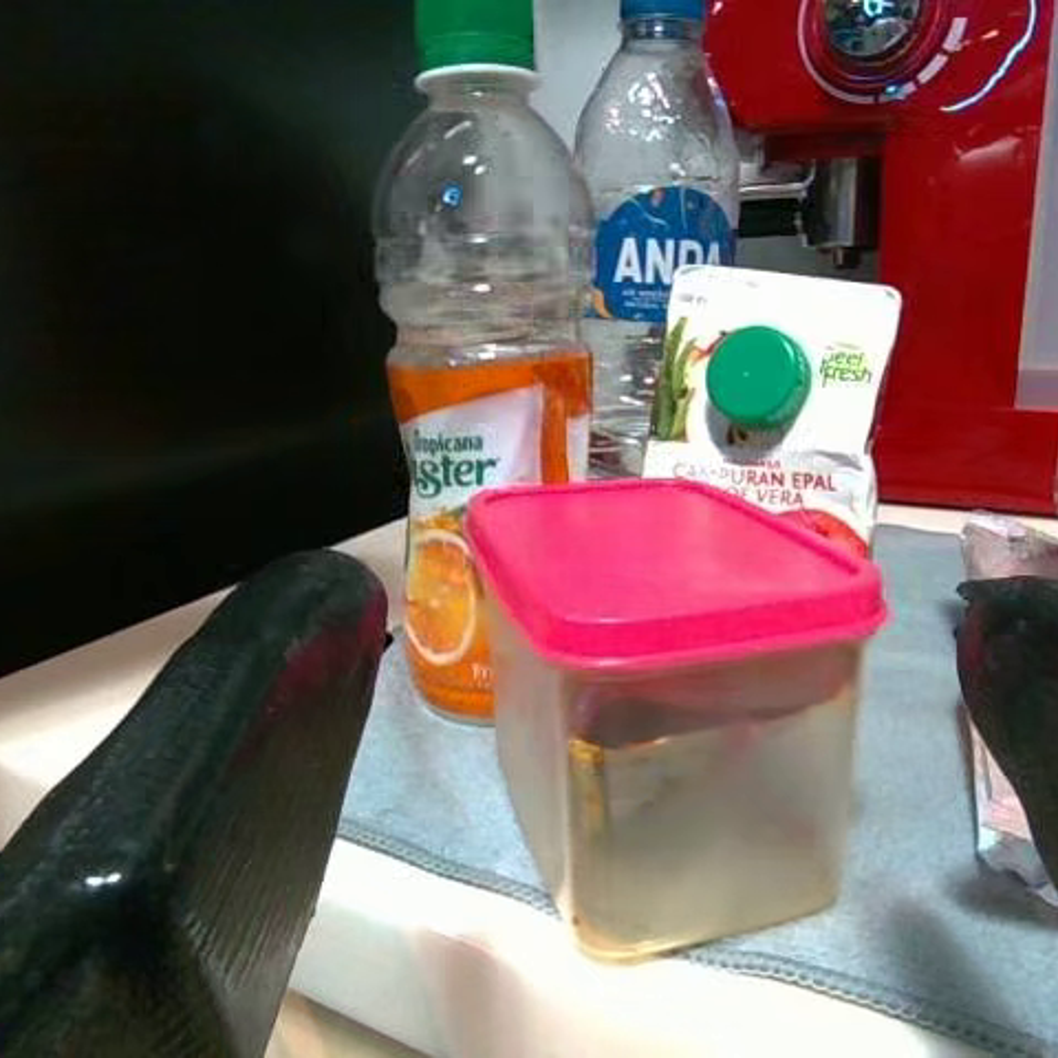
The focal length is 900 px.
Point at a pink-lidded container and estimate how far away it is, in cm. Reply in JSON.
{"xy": [671, 717], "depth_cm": 15.7}
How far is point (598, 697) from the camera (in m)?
0.154
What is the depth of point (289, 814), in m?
0.073
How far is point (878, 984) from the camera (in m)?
0.155
